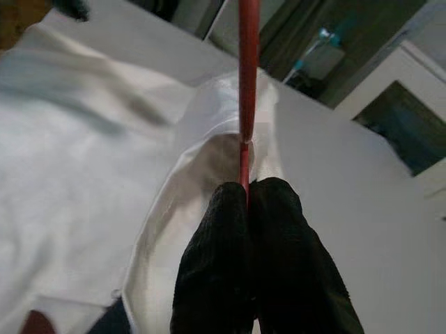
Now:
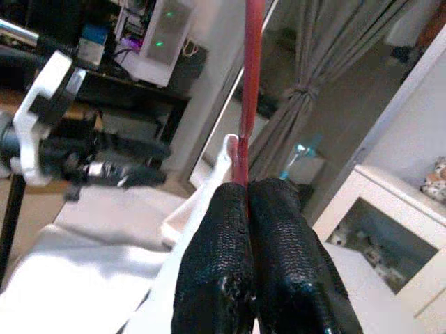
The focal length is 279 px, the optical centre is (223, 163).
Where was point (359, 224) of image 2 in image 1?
[385, 111]
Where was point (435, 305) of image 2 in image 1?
[441, 193]
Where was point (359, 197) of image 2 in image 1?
[396, 81]
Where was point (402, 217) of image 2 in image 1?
[439, 105]
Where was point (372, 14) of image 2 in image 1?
out of view
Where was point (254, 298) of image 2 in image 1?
on the gripper
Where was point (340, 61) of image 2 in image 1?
out of view
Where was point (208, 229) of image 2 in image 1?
on the gripper
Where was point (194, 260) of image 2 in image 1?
on the gripper
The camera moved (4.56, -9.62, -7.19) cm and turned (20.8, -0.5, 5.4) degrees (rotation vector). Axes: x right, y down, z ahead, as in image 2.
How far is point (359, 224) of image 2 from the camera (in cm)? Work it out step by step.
In image 1: (385, 111)
Lens distortion: small
Without the rotation = (385, 111) rotated by (-20.8, 0.5, -5.4) degrees = (386, 198)
Shift in x = 386 - 359 = 27 px
Pixels from centre = 386 - 223 = 163 px
Depth = (focal length · move right - pixels from centre · move ahead) / shift = (279 · 4.56 - 163 · (-7.19)) / 27 = (1272.24 - (-1171.97)) / 27 = 2444.21 / 27 = 90.5 cm
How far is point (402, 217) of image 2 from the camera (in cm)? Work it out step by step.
In image 1: (439, 105)
Lens distortion: small
Without the rotation = (439, 105) rotated by (-20.8, 0.5, -5.4) degrees = (437, 187)
Shift in x = 437 - 402 = 35 px
Pixels from centre = 437 - 223 = 214 px
Depth = (focal length · move right - pixels from centre · move ahead) / shift = (279 · 4.56 - 214 · (-7.19)) / 35 = (1272.24 - (-1538.66)) / 35 = 2810.9 / 35 = 80.3 cm
